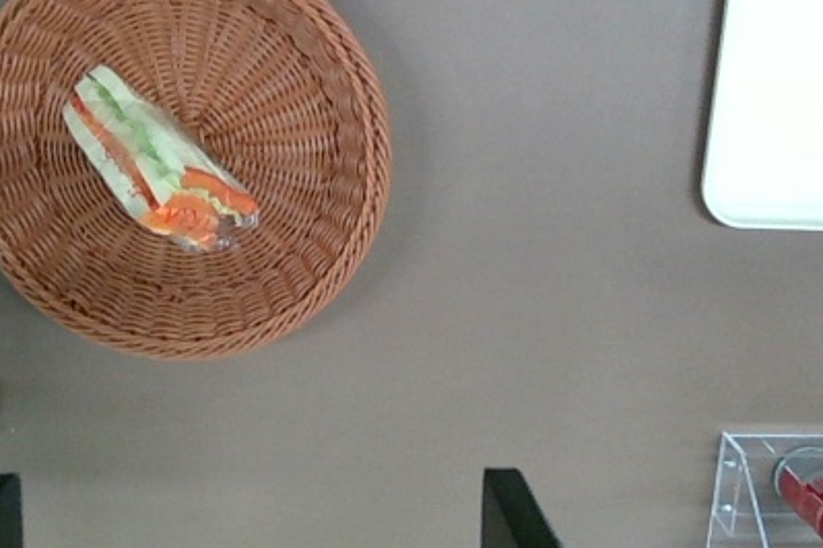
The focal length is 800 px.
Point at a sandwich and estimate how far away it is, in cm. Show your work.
Pixel: (157, 161)
Edges: (120, 201), (185, 134)
Size in pixels = sqrt((185 - 120)**2 + (201 - 134)**2) = 93 px
Actual size ~ 6.1 cm
Depth = focal length * actual size / size in pixels = 800 * 6.1 / 93 = 52.5 cm
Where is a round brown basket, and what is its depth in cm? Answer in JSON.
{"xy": [300, 52], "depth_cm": 57.4}
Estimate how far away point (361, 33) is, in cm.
58.9
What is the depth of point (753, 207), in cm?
61.4
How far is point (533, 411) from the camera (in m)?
0.641
